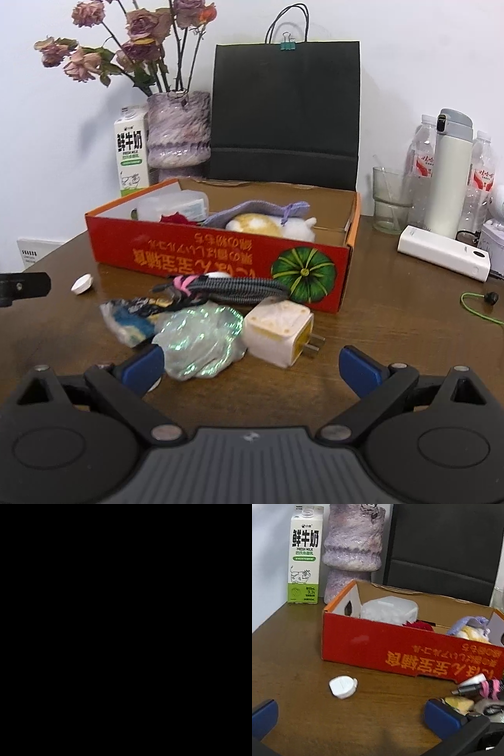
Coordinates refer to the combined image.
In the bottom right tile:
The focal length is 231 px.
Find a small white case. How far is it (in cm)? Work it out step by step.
Position in the image: (343, 687)
Edge pixels: (331, 691), (357, 681)
Size in pixels = sqrt((357 - 331)^2 + (691 - 681)^2) = 28 px
Actual size: about 3.2 cm
Distance = focal length * actual size / size in pixels = 231 * 3.2 / 28 = 26.4 cm
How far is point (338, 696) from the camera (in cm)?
24.8
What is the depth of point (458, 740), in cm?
7.3
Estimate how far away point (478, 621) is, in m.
0.340
